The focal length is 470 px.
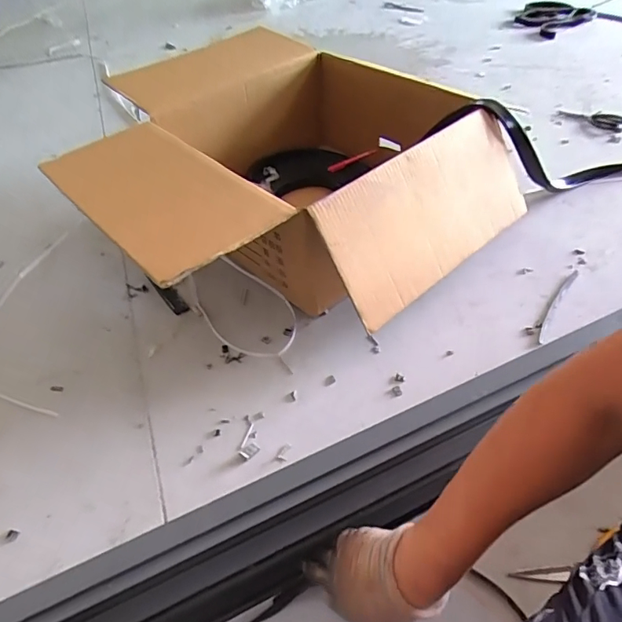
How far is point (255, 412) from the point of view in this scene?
79.2 centimetres

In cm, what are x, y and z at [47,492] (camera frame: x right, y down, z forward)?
(-40.9, 28.2, 72.5)

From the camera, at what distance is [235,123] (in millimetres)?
1216

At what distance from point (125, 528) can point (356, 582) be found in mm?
380

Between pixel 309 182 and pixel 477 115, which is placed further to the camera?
pixel 309 182

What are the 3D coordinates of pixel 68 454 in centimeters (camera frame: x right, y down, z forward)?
(-39.8, 23.5, 76.7)

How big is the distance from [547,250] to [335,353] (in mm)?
516

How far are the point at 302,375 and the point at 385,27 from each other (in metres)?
1.956

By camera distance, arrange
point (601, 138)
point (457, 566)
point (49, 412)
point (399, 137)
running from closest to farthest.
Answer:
point (457, 566) < point (49, 412) < point (399, 137) < point (601, 138)

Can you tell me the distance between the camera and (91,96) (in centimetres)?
179.9

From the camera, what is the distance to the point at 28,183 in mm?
1458

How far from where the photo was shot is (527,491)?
36.3 centimetres

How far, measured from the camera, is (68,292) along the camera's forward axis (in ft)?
3.468

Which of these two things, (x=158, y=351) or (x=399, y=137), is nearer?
(x=158, y=351)

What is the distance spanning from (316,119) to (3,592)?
112.9 cm

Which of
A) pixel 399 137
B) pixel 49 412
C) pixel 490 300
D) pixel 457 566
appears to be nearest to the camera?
pixel 457 566

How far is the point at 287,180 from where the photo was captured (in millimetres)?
1227

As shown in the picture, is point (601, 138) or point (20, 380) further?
point (601, 138)

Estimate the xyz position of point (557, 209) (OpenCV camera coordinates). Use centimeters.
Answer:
(56.8, -23.4, 107.5)

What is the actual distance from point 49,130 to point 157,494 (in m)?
1.504

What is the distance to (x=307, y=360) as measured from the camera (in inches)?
33.96

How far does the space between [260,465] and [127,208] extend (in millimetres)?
445

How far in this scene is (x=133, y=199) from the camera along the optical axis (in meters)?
0.726
